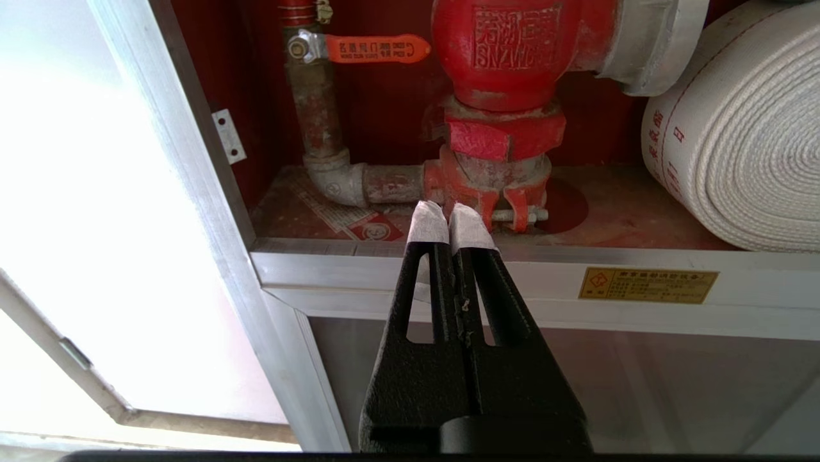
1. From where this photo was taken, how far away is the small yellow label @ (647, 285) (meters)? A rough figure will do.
0.31 m
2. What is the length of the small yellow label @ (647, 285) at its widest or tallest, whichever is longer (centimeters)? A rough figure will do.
9 cm
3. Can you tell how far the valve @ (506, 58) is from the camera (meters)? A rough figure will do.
0.26 m
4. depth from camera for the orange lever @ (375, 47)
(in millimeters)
275 mm
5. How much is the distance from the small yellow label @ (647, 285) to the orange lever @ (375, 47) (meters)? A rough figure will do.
0.26 m
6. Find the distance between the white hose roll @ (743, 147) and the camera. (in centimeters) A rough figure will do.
28 cm
